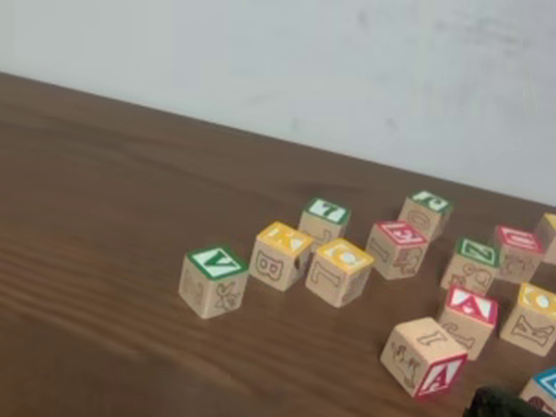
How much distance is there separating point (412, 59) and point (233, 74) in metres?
0.171

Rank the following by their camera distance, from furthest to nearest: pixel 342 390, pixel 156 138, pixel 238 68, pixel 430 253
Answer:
pixel 238 68 > pixel 156 138 > pixel 430 253 > pixel 342 390

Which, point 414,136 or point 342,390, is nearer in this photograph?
point 342,390

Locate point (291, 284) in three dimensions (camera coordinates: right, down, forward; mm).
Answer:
(8, 52, 413)

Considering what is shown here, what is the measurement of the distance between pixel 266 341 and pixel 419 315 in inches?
4.63

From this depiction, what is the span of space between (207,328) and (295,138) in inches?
12.45

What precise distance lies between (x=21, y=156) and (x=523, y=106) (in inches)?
17.99

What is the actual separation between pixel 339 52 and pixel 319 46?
2.0 centimetres

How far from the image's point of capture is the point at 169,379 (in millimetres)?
314

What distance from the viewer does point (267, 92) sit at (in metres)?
0.613

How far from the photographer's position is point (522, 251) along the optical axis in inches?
18.52

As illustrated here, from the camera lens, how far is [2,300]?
33.1 cm

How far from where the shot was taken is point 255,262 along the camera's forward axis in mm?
406

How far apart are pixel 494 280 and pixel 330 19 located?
0.901 feet

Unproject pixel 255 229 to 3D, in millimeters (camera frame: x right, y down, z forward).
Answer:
(-19, 16, 464)

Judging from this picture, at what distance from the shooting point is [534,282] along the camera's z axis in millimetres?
491

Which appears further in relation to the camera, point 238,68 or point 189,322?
point 238,68

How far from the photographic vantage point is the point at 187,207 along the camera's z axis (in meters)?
0.470

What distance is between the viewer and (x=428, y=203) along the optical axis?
1.642 ft

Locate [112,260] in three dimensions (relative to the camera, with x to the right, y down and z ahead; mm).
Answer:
(-112, 35, 389)

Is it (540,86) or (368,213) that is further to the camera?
(540,86)

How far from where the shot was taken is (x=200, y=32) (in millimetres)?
591

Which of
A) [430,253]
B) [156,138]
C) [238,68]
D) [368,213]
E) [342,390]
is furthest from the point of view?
[238,68]
